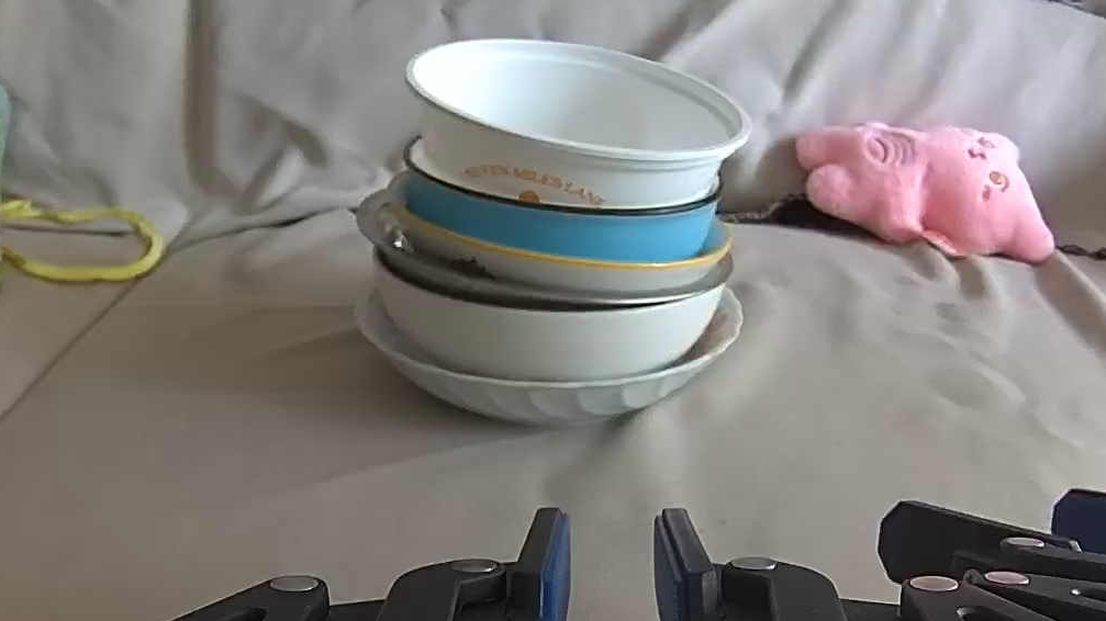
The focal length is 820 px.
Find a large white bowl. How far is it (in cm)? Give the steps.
Position in the image: (533, 345)
Opposite edges: (389, 314), (698, 336)
Size in the image = sqrt((698 - 389)**2 + (336 - 314)**2) = 310 px
True size ~ 13.5 cm
Distance = focal length * true size / size in the image = 820 * 13.5 / 310 = 35.7 cm
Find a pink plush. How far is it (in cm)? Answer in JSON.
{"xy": [953, 191], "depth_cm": 68.0}
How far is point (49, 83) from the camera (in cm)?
61.8
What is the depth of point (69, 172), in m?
0.651
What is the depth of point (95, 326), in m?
0.452
